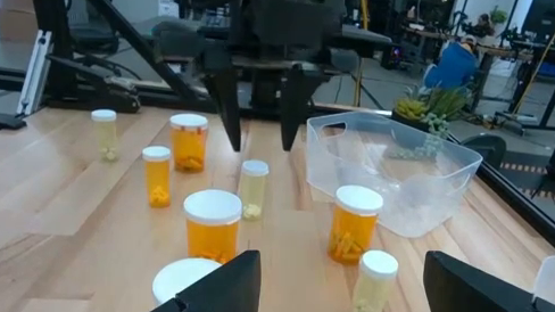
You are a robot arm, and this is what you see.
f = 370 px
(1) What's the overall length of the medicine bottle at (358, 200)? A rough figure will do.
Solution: approximately 3 in
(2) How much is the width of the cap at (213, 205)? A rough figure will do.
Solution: approximately 2 in
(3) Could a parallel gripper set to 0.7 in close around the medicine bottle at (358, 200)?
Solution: nope
